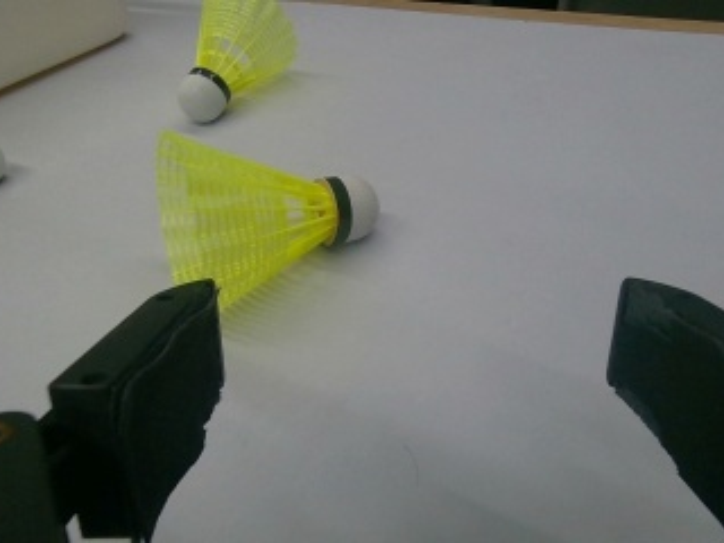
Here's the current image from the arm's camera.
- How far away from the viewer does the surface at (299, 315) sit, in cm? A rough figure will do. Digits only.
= 17
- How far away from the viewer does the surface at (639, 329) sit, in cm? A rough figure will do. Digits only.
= 9
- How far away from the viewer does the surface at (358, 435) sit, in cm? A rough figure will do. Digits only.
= 14
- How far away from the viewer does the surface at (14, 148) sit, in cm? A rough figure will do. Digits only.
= 29
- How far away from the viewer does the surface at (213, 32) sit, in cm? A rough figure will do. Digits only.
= 29
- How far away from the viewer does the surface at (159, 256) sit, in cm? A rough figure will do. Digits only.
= 21
